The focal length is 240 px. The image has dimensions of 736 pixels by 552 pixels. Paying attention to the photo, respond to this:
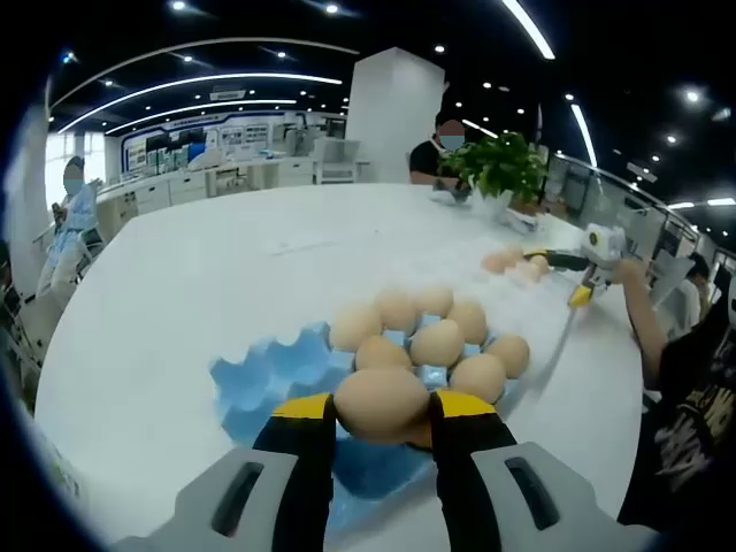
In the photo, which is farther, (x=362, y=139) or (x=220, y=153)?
(x=362, y=139)

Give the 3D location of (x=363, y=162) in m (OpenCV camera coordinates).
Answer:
(-0.170, -1.489, 2.835)

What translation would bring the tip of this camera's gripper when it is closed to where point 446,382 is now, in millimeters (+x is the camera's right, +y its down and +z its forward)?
(53, 23, 37)

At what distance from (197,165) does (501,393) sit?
2.773 m

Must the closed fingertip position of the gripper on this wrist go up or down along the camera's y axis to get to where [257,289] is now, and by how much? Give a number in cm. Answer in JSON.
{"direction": "up", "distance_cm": 3.9}

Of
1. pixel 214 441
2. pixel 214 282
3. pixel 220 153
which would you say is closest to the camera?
pixel 214 441

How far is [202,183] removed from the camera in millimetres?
1804

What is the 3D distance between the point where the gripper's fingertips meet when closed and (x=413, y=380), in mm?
27

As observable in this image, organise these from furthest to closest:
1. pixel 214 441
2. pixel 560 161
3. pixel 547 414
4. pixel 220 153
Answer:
pixel 560 161
pixel 220 153
pixel 547 414
pixel 214 441

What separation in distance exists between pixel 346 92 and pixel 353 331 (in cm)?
552.2

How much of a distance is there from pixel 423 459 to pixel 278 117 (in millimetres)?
6073

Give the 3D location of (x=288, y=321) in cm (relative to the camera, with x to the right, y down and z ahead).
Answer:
(-9.8, 4.5, 25.3)

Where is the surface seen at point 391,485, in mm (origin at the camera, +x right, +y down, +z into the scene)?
(8, 117, 102)

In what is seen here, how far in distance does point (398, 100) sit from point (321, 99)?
2449 mm

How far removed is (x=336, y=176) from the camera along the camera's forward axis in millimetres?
2664

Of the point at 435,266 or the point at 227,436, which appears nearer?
the point at 227,436

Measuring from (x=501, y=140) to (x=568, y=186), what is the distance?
5.367m

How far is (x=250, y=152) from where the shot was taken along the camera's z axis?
248.6 cm

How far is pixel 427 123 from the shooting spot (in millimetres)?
3138

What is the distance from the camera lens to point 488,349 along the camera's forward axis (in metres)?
0.191

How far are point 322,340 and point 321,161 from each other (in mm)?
2793

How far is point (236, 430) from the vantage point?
115 millimetres

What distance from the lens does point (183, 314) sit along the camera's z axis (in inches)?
8.91

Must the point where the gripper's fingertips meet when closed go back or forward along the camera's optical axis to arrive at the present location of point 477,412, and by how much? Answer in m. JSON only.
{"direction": "back", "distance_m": 0.043}

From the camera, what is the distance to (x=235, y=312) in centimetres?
24.9

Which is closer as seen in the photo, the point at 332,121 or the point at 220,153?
the point at 220,153

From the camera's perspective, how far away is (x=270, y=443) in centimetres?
6.1
